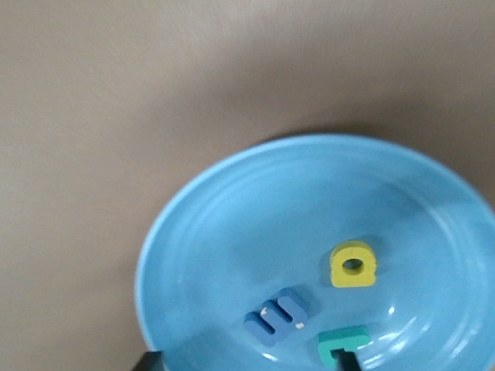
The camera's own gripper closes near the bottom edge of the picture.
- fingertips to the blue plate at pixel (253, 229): 7.6cm.
